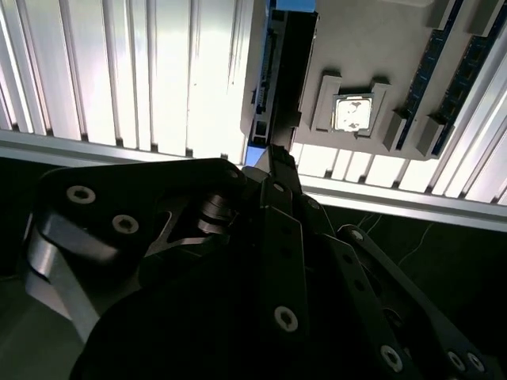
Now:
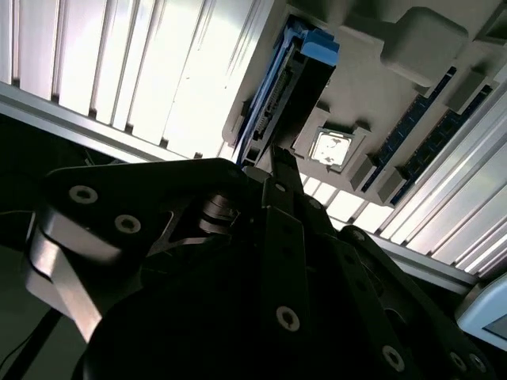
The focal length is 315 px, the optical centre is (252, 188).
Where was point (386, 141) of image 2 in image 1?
[410, 90]
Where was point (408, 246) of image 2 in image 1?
[467, 197]
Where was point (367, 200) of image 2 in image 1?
[408, 158]
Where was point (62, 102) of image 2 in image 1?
[91, 139]
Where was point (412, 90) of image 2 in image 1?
[424, 28]
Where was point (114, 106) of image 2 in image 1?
[136, 130]
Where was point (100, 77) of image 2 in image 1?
[117, 107]
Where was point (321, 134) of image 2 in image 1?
[338, 101]
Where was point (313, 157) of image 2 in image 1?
[336, 127]
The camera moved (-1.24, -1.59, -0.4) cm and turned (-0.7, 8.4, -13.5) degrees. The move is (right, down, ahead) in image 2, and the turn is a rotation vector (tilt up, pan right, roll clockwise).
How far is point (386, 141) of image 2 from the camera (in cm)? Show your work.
Same point in image 1: (410, 90)
Lens distortion: small
With the camera's turn undone = (410, 90) rotated by (0.7, -8.4, 13.5) degrees = (374, 124)
Shift in y = 124 − 141 = -17 px
Pixels from centre = 124 − 188 = -64 px
Depth = (focal length × move down − pixels from centre × move ahead) ÷ shift = (315 × (-1.59) − (-64) × (-0.4)) ÷ (-17) = (-500.85 − 25.6) ÷ (-17) = -526.45 ÷ (-17) = 31.0 cm
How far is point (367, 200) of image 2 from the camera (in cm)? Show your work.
Same point in image 1: (408, 158)
Lens distortion: small
With the camera's turn undone = (408, 158) rotated by (0.7, -8.4, 13.5) degrees = (357, 186)
Shift in y = 186 − 200 = -14 px
Pixels from centre = 186 − 188 = -2 px
Depth = (focal length × move down − pixels from centre × move ahead) ÷ shift = (315 × (-1.59) − (-2) × (-0.4)) ÷ (-14) = (-500.85 − 0.8) ÷ (-14) = -501.65 ÷ (-14) = 35.8 cm
